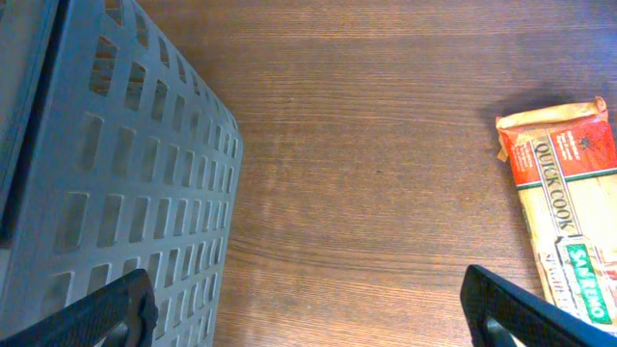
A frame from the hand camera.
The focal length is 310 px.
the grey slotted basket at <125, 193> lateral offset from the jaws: 0.101 metres to the left
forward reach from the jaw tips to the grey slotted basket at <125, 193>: 0.079 metres
